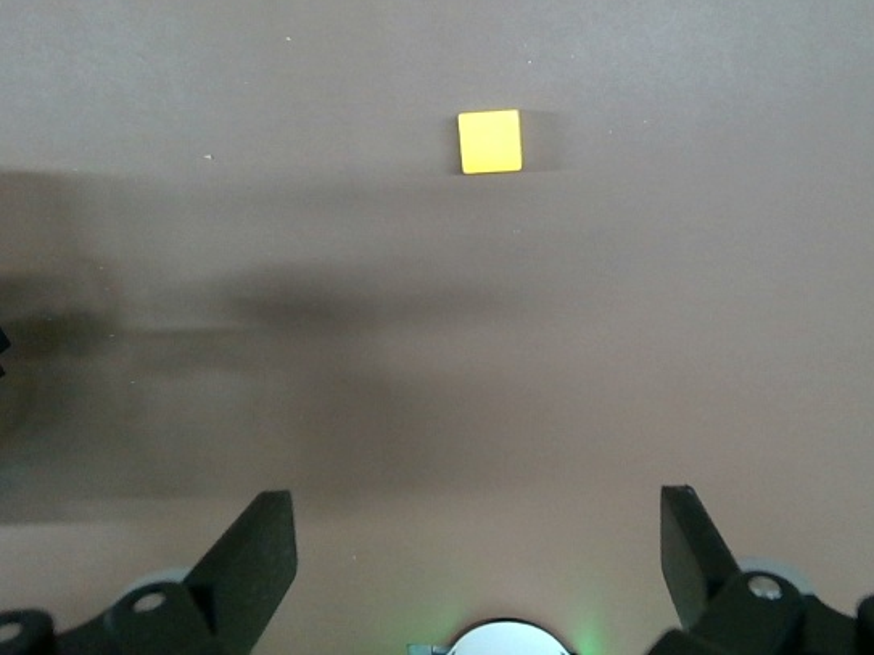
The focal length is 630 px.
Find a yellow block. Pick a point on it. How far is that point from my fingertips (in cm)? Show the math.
Where the fingertips would meet: pixel (478, 498), depth ≈ 16.4 cm
Yellow block: pixel (488, 132), depth ≈ 52.8 cm
Forward = object depth - fingertip depth = 52.8 - 16.4 = 36.4 cm
Right of the fingertips ≈ -1.5 cm
Down from the fingertips ≈ -17.7 cm
Total distance = sqrt(forward^2 + right^2 + down^2) = sqrt(36.4^2 + (-1.5)^2 + (-17.7)^2) = 40.5 cm
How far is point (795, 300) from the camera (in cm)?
59.3
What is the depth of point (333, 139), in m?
0.57
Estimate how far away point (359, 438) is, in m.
0.65
